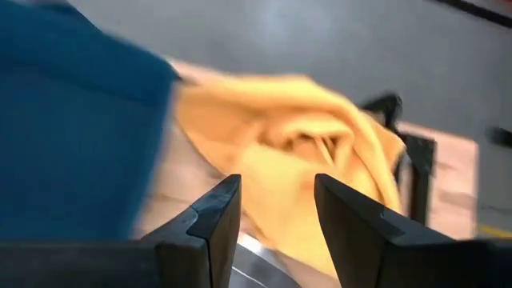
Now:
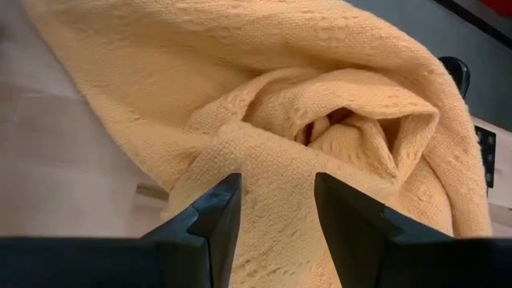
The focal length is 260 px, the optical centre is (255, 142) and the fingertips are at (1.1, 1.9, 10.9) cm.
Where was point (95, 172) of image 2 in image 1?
[190, 166]
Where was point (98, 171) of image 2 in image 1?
[191, 166]
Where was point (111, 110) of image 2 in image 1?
[197, 135]
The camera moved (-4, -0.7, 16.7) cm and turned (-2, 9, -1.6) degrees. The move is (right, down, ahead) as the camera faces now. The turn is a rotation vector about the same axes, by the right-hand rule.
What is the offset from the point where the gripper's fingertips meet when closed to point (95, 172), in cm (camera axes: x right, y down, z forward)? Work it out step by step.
In image 1: (190, 166)
Lens distortion: small
Corrected for the turn = (190, 166) rotated by (2, -9, 1.6) degrees = (144, 155)
Disparity in x = 144 - 95 = 49 px
Pixels from centre = 144 - 255 = -111 px
Depth = (focal length * move right - pixels from centre * move ahead) / disparity = (260 * (-4) - (-111) * 16.7) / 49 = (-1040 - (-1853.7)) / 49 = 813.7 / 49 = 16.6 cm
Right of the camera = (x - centre x) * depth / focal length = (95 - 255) * 16.6 / 260 = -10.2 cm
Down from the camera = (y - centre y) * depth / focal length = (172 - 142) * 16.6 / 260 = 1.9 cm
From the fingertips = (right, down, depth) - fingertips = (-10.2, 1.9, 16.6) - (1.1, 1.9, 10.9) = (-11.3, 0.0, 5.7) cm
Between the fingers? no
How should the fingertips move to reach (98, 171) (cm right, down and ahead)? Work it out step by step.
In image 1: (191, 166)
Lens distortion: small
Corrected for the turn = (191, 166) rotated by (2, -9, 1.6) degrees = (145, 155)
Disparity in x = 145 - 98 = 47 px
Pixels from centre = 145 - 255 = -110 px
Depth = (focal length * move right - pixels from centre * move ahead) / disparity = (260 * (-4) - (-110) * 16.7) / 47 = (-1040 - (-1837)) / 47 = 797 / 47 = 17.0 cm
Right of the camera = (x - centre x) * depth / focal length = (98 - 255) * 17.0 / 260 = -10.3 cm
Down from the camera = (y - centre y) * depth / focal length = (171 - 142) * 17.0 / 260 = 1.9 cm
From the fingertips = (right, down, depth) - fingertips = (-10.3, 1.9, 17.0) - (1.1, 1.9, 10.9) = (-11.4, 0.0, 6.1) cm
Between the fingers? no
